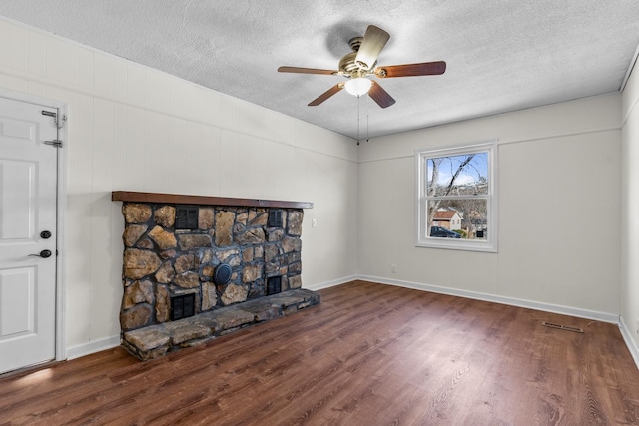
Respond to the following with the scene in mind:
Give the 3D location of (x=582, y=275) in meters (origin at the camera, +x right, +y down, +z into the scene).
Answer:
(3.12, 0.75, 3.70)

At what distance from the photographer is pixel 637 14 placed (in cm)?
217

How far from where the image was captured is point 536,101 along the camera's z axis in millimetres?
3801

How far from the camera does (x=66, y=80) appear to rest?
257 cm

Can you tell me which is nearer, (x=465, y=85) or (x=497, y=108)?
(x=465, y=85)

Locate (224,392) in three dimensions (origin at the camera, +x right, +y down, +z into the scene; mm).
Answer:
(-645, 1215, 2111)

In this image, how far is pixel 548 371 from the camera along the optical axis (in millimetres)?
2424

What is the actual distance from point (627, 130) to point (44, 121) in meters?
5.38

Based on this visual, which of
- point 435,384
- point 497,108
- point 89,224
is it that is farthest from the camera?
point 497,108

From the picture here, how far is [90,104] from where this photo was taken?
2701 mm

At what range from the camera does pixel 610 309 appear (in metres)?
3.54

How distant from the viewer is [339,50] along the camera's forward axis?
8.83 feet

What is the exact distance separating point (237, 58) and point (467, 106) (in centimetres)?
289

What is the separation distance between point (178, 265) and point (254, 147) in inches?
69.3

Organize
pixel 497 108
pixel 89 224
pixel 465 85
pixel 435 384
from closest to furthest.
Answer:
pixel 435 384, pixel 89 224, pixel 465 85, pixel 497 108

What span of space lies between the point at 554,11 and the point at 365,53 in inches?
51.6

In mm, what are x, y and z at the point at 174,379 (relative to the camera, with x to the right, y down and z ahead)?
(-1052, 1208, 2262)

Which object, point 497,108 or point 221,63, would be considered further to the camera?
point 497,108

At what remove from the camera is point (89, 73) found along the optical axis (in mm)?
2688

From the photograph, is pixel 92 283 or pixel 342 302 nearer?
pixel 92 283

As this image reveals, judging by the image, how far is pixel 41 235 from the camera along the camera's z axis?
2.46 m

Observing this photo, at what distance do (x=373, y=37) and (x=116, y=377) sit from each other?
3.03 meters

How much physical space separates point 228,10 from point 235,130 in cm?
173
